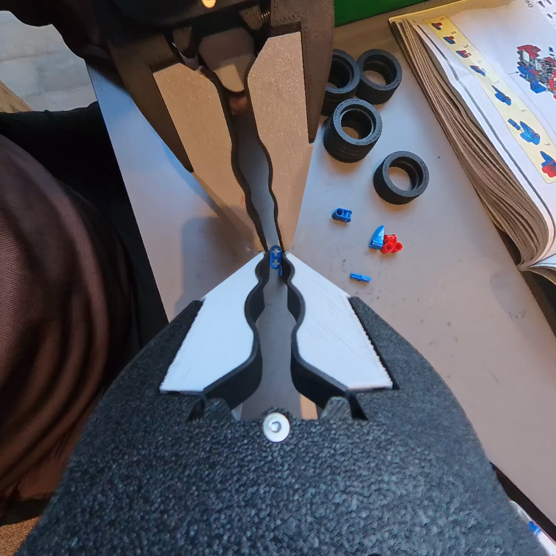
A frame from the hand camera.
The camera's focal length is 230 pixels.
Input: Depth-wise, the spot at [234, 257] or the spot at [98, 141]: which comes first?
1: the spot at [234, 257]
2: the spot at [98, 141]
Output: 1: the spot at [234, 257]
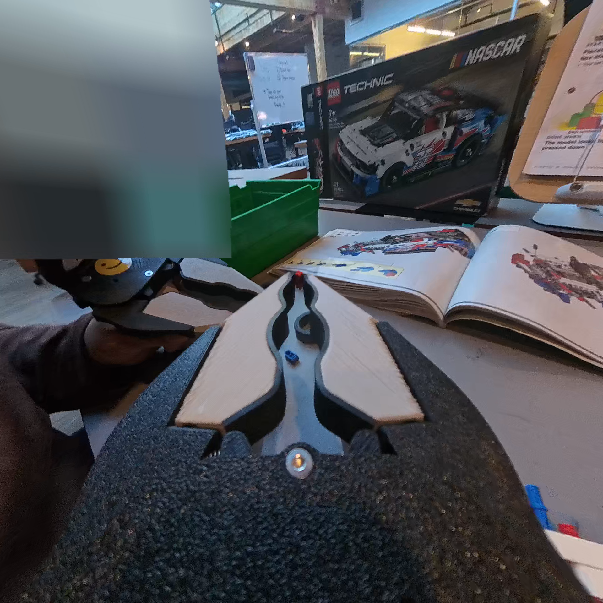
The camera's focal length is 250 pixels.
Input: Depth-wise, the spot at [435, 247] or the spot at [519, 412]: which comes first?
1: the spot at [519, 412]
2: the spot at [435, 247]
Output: 1: the spot at [519, 412]
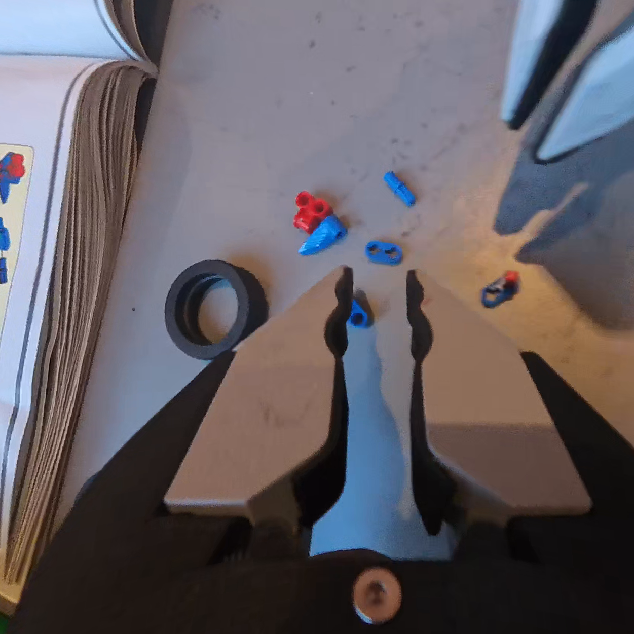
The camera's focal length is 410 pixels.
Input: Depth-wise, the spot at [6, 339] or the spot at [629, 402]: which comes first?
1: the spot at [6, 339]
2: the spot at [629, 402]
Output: 2: the spot at [629, 402]
